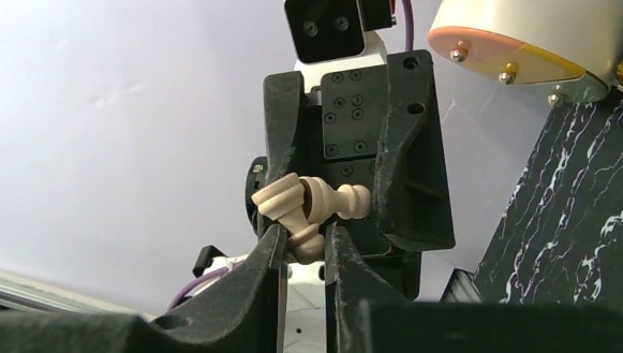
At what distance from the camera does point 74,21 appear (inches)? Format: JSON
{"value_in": 31}
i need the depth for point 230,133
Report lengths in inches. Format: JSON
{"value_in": 33}
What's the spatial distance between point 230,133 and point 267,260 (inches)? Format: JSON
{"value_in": 29}
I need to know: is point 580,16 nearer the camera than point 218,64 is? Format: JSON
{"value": true}
